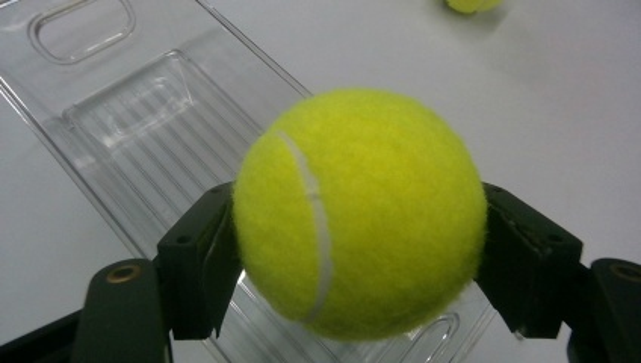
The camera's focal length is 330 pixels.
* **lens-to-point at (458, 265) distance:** 7.1 cm
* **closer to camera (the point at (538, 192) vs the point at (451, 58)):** the point at (538, 192)
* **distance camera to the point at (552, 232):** 7.0 cm
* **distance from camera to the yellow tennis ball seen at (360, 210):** 6.4 cm
